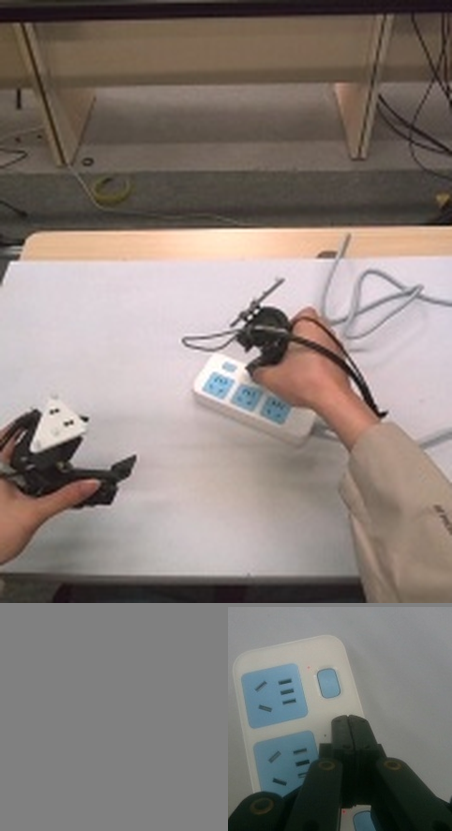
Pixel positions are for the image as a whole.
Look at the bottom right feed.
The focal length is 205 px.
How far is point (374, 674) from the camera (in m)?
0.154
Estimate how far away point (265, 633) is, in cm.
15.7
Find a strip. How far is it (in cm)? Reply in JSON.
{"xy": [292, 658], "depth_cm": 12.4}
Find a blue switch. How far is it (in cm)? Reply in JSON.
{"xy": [328, 683], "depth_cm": 12.2}
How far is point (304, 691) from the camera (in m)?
0.120
